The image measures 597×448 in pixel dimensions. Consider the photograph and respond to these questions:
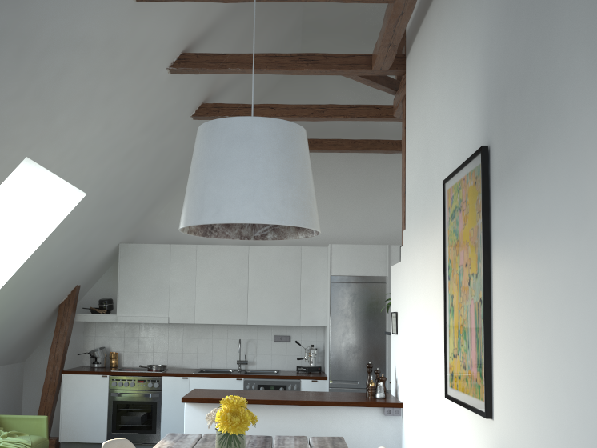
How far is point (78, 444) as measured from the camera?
757cm

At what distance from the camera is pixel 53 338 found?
7.79 meters

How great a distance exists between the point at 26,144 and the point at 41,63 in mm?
729

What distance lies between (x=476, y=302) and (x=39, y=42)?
2.70 m

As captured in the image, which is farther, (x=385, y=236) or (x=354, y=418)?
(x=385, y=236)

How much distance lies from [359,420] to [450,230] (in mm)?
2183

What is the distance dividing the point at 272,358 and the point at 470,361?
209 inches

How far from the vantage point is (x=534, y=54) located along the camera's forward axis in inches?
104

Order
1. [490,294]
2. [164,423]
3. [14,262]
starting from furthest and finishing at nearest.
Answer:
[164,423] > [14,262] > [490,294]

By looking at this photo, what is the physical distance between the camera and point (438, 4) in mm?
4377

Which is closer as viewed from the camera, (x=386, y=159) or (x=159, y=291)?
(x=159, y=291)

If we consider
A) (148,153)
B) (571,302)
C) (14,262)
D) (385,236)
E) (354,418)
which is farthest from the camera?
(385,236)

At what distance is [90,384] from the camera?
7601mm

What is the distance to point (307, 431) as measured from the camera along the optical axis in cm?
535

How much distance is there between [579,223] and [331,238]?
6444 mm

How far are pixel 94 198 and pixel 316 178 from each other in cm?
312

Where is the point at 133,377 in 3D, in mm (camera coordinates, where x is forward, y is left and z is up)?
(7620, 1807, -1675)

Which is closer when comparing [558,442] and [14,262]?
[558,442]

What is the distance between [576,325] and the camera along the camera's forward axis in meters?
2.18

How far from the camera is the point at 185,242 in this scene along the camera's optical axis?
8575 millimetres

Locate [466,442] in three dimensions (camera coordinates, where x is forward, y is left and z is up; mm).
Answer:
(3432, -814, -1056)

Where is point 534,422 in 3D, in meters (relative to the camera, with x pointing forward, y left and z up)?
(2.51, -0.83, -0.70)

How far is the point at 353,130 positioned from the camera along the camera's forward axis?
878cm
